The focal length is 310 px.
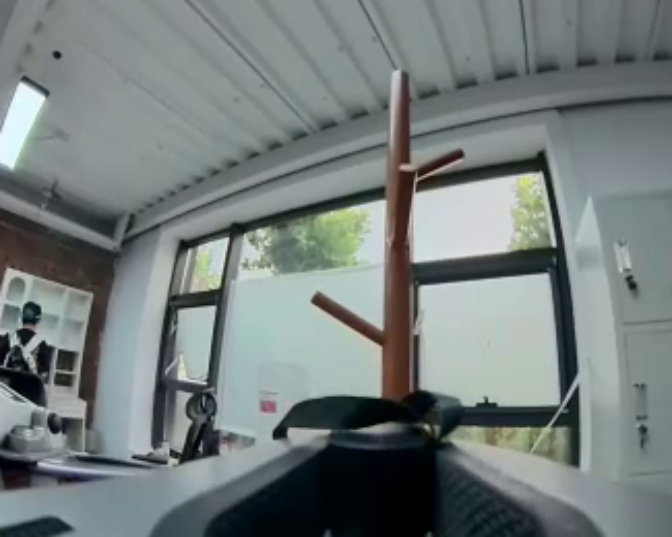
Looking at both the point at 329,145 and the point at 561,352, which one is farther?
the point at 329,145

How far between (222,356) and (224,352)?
4.2 centimetres

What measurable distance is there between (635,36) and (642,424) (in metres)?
1.970

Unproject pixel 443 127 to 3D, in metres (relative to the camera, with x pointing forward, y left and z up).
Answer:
(1.751, -0.636, 0.879)

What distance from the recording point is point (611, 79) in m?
1.203

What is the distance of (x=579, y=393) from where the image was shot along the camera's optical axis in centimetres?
115.3

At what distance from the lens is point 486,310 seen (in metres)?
1.597

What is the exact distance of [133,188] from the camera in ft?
9.988

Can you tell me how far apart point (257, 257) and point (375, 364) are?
4.870ft

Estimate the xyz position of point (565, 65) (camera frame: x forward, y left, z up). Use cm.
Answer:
(133.7, -127.7, 121.9)

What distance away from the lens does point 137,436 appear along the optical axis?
8.756 feet

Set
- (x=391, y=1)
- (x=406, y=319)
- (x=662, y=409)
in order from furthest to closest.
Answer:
(x=391, y=1), (x=662, y=409), (x=406, y=319)

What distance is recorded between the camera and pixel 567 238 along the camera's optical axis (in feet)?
4.305

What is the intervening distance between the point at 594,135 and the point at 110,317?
484.0 centimetres

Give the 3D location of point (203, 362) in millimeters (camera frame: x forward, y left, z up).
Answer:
(2798, 1248, -859)

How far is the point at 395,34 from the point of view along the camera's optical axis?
4.692 ft

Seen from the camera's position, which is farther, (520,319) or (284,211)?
(284,211)

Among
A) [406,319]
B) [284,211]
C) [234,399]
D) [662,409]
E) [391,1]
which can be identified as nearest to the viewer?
[406,319]

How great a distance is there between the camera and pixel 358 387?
6.097ft

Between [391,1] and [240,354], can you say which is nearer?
[391,1]

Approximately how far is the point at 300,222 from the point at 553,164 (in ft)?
6.229

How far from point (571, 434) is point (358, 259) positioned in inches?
66.78

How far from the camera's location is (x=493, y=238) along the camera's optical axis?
174.4 centimetres
